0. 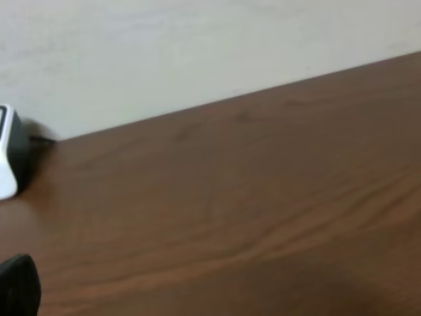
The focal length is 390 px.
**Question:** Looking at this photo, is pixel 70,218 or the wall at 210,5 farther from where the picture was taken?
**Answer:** For pixel 70,218 versus the wall at 210,5, the deeper object is the wall at 210,5.

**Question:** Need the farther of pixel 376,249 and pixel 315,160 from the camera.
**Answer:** Comparing pixel 376,249 with pixel 315,160, the object at greater depth is pixel 315,160.

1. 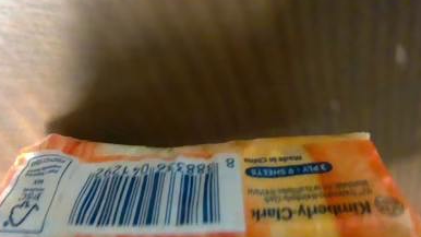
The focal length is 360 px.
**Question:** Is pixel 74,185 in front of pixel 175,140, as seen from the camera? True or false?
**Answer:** true

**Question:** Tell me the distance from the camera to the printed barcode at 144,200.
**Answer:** In this image, the depth of the printed barcode at 144,200 is roughly 5.8 cm.

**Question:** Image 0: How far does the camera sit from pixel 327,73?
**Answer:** Along the camera's viewing axis, pixel 327,73 is 59.6 cm out.

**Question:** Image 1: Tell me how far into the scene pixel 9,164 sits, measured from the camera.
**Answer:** The camera sees pixel 9,164 at a depth of 8.9 cm.

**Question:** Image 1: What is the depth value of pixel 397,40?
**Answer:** The camera is separated from pixel 397,40 by 7.9 cm.

